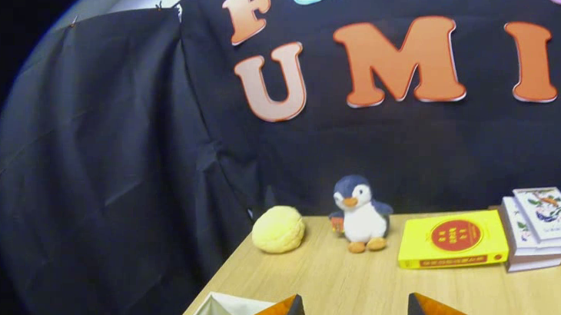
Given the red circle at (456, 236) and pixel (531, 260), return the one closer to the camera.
Pixel (531, 260).
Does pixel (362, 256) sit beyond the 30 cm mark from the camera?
Yep.
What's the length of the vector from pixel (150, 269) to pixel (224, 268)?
42.2 cm.
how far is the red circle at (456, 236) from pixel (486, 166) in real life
31.5 cm.
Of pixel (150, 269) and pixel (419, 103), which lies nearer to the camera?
Pixel (419, 103).
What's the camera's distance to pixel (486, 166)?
58.3 cm.
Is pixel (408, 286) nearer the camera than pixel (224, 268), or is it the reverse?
Pixel (408, 286).
